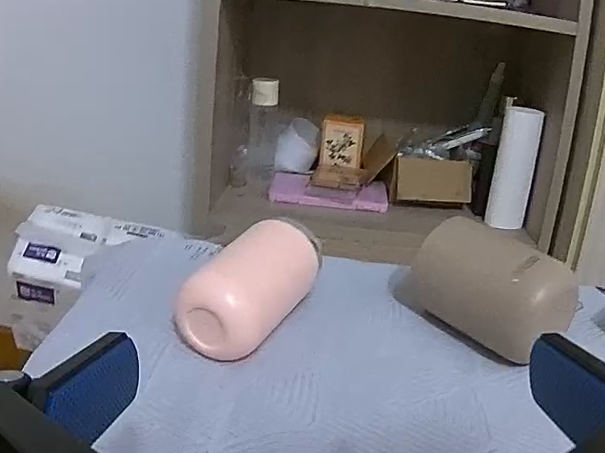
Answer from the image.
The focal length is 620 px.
1. gripper aperture needed for the pink cup?
A) 0.031m
B) 0.058m
B)
2. What is the depth value of the pink cup?
A) 0.350m
B) 0.245m
C) 0.120m
D) 0.171m
A)
